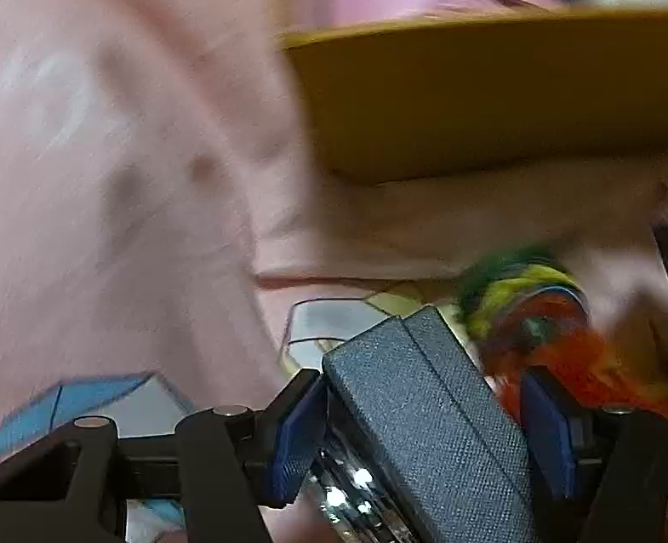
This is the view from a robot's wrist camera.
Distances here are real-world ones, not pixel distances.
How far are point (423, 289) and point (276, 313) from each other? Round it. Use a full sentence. Point (423, 289) and point (276, 313) are 2 in apart.
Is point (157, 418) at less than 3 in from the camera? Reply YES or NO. NO
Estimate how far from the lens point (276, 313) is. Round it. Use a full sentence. The camera sees point (276, 313) at a depth of 9 in.
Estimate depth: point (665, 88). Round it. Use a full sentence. In camera coordinates, point (665, 88) has a depth of 7 in.
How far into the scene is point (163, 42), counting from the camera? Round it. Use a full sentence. In this image, the depth of point (163, 42) is roughly 8 in.
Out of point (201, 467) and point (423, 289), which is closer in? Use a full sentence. For point (201, 467) versus point (423, 289), closer to the camera is point (201, 467).
